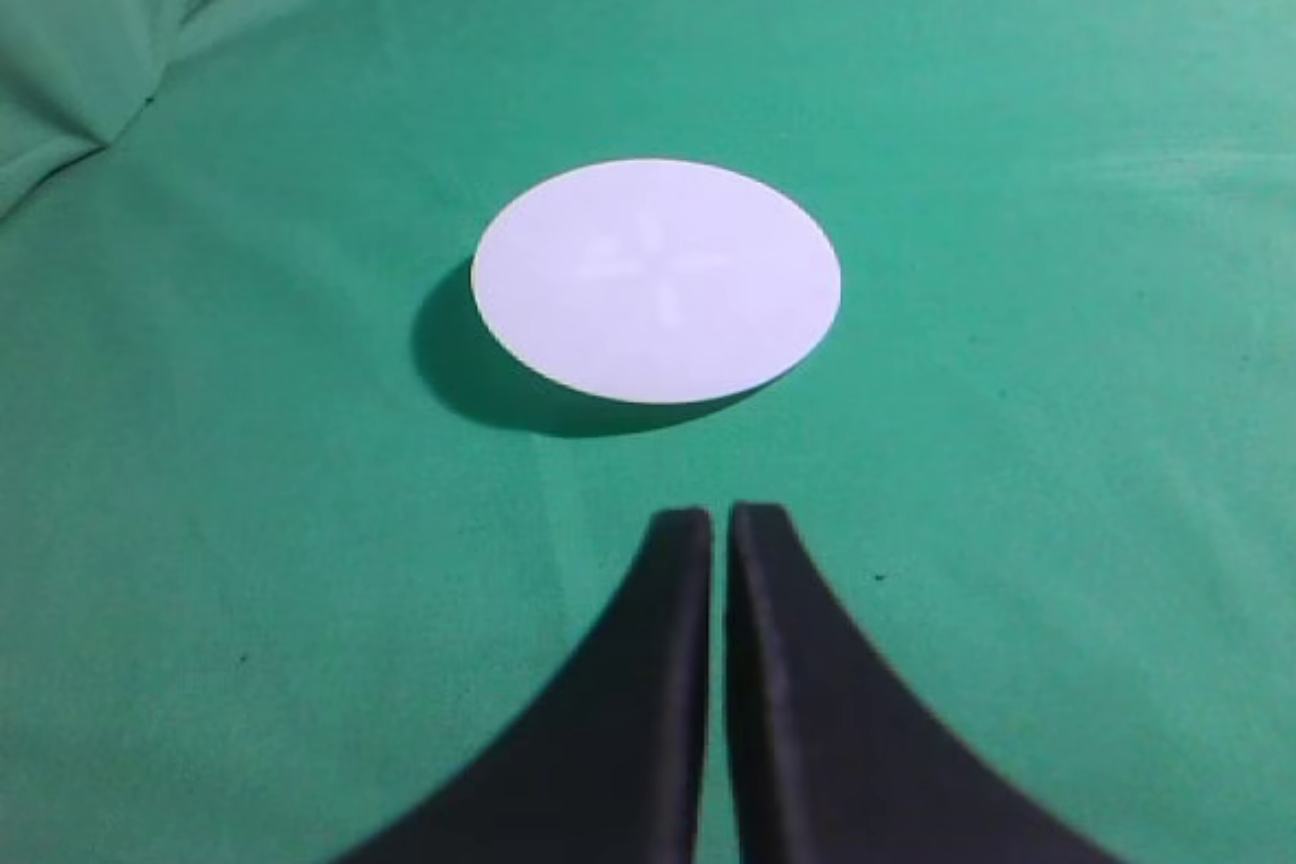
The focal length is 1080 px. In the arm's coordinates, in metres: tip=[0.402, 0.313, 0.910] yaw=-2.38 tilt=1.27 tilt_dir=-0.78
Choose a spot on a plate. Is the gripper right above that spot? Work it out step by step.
Plate: pixel (654, 282)
Spot straight below the gripper: below the image
Gap right in the image ~ -0.030 m
Gap up in the image ~ 0.201 m
Image right, in the arm's axes = (cos(yaw), sin(yaw)) = (cos(-2.38), sin(-2.38)) = (-0.724, -0.690)
Image up, in the arm's axes = (-sin(yaw), cos(yaw)) = (0.690, -0.724)
Move = gap right * image right + gap up * image up = -0.030 * (-0.724, -0.690) + 0.201 * (0.690, -0.724) = (0.160, -0.125) m
Target = tip + move = (0.402, 0.313) + (0.160, -0.125) = (0.562, 0.188) m
Length of the move = sqrt(0.160**2 + (-0.125)**2) = 0.203 m
Lined up (within 0.02 m)? 0.203 >= 0.02, so no
